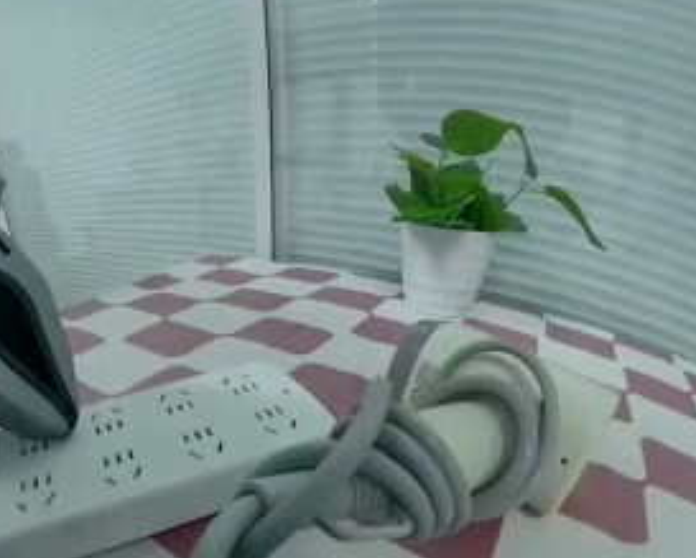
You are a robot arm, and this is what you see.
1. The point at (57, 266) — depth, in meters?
0.999
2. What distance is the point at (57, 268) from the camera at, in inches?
39.6
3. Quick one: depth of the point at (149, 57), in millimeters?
689
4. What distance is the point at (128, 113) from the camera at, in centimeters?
74.4
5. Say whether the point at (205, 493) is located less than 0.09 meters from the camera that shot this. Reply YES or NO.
NO
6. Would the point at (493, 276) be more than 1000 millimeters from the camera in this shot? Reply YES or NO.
NO
